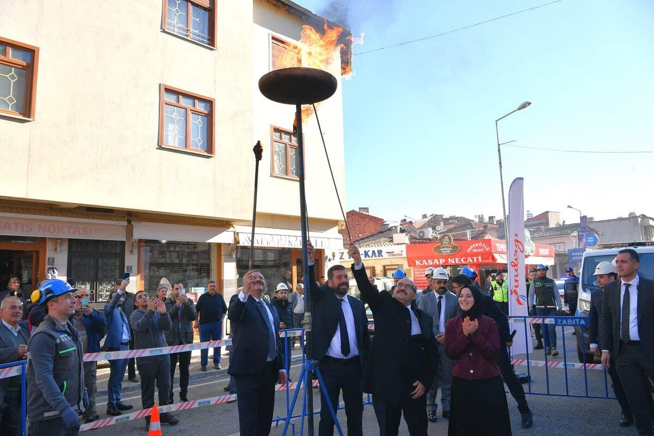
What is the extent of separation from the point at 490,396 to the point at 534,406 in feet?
11.4

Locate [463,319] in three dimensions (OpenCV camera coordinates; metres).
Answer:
(1.25, 0.93, 4.36)

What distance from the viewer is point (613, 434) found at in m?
5.62

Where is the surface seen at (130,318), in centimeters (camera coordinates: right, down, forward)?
(-281, 144, 684)

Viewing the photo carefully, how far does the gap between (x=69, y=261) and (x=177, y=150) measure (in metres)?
3.92

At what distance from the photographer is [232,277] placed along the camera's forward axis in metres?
15.4

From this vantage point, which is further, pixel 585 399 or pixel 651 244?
pixel 651 244

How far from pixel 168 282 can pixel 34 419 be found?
34.5 feet

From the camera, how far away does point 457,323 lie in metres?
4.40

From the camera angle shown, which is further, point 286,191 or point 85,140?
point 286,191

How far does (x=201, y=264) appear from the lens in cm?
1484

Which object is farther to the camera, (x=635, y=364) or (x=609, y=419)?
(x=609, y=419)

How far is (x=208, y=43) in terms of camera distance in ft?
48.2

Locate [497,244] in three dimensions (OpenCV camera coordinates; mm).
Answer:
(9510, 1506, 26703)

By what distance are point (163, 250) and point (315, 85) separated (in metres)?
10.6

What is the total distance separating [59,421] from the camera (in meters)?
3.56

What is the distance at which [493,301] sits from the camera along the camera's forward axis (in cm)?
616

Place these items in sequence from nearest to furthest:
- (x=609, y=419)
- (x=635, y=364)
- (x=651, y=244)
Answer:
(x=635, y=364) → (x=609, y=419) → (x=651, y=244)

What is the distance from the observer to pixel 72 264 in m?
12.0

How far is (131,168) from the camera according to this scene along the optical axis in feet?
39.5

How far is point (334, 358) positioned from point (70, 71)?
1002 cm

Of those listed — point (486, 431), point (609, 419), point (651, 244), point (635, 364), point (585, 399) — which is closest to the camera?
point (486, 431)

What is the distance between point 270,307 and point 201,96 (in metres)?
10.2
